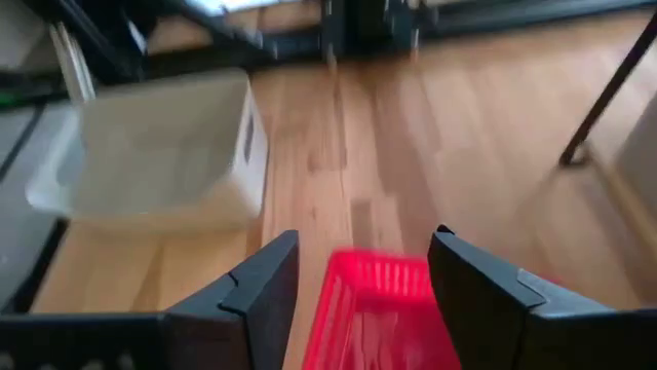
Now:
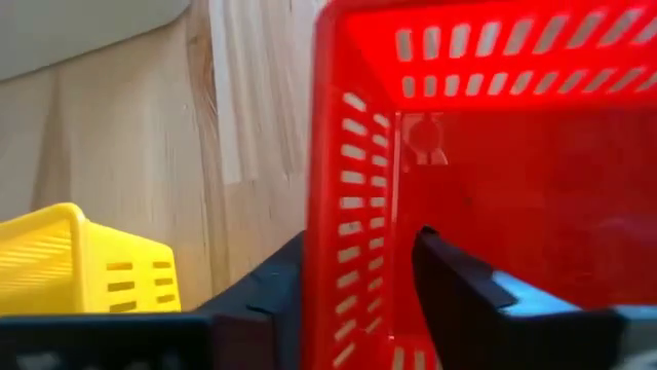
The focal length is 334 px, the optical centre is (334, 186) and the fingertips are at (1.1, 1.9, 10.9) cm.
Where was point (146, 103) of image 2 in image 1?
[216, 267]
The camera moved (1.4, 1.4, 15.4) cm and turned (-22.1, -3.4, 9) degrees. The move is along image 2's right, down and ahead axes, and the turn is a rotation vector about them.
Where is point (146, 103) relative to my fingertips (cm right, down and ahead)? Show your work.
Match in image 1: (216, 267)
Lens distortion: small
With the camera's turn undone = (216, 267) rotated by (22.1, 3.4, -9) degrees = (244, 152)
Shift in x = 244 - 146 = 98 px
Pixels from centre = 244 - 334 = -90 px
Depth = (focal length * move right - pixels from centre * move ahead) / shift = (334 * 1.4 - (-90) * 15.4) / 98 = (467.6 - (-1386)) / 98 = 1853.6 / 98 = 18.9 cm
Right of the camera ~ -10.8 cm
Down from the camera ~ -4.8 cm
Offset = (right, down, depth) - fingertips = (-10.8, -4.8, 18.9) - (1.1, 1.9, 10.9) = (-11.9, -6.7, 8.0) cm
Between the fingers? no
